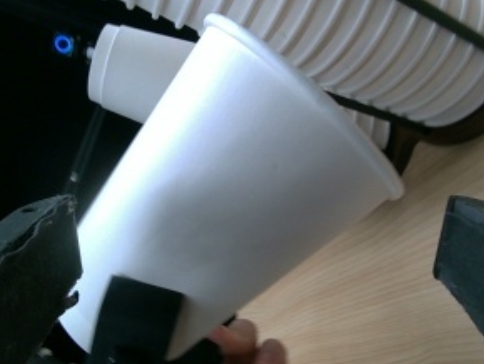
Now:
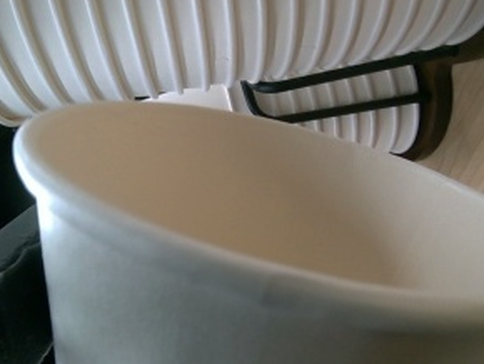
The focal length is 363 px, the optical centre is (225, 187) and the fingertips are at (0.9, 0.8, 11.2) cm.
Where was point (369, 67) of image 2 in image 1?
[366, 109]
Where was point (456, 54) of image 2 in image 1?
[426, 134]
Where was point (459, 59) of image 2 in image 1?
[426, 139]
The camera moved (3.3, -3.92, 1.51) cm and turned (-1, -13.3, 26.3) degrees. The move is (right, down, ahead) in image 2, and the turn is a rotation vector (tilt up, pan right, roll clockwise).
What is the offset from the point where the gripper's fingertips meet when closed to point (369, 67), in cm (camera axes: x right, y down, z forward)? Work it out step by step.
Match in image 1: (366, 109)
Lens distortion: small
With the camera's turn undone = (366, 109) rotated by (1, 13.3, -26.3) degrees = (413, 12)
Disparity in y = 12 - 67 = -55 px
Pixels from centre = 12 - 187 = -175 px
Depth = (focal length * move down - pixels from centre * move ahead) / disparity = (363 * (-3.92) - (-175) * 1.51) / (-55) = (-1422.96 - (-264.25)) / (-55) = -1158.71 / (-55) = 21.1 cm
Right of the camera = (x - centre x) * depth / focal length = (369 - 225) * 21.1 / 363 = 8.4 cm
Down from the camera = (y - centre y) * depth / focal length = (67 - 187) * 21.1 / 363 = -7.0 cm
From the fingertips = (right, down, depth) - fingertips = (8.4, -7.0, 21.1) - (0.9, 0.8, 11.2) = (7.5, -7.8, 9.9) cm
Between the fingers? no
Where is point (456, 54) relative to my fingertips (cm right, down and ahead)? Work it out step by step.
Match in image 1: (426, 134)
Lens distortion: small
With the camera's turn undone = (426, 134) rotated by (1, 13.3, -26.3) degrees = (495, -1)
Disparity in y = -1 - 54 = -55 px
Pixels from centre = -1 - 187 = -188 px
Depth = (focal length * move down - pixels from centre * move ahead) / disparity = (363 * (-3.92) - (-188) * 1.51) / (-55) = (-1422.96 - (-283.88)) / (-55) = -1139.08 / (-55) = 20.7 cm
Right of the camera ≈ 13.3 cm
Down from the camera ≈ -7.7 cm
From the fingertips = (right, down, depth) - fingertips = (13.3, -7.7, 20.7) - (0.9, 0.8, 11.2) = (12.4, -8.5, 9.5) cm
Between the fingers? no
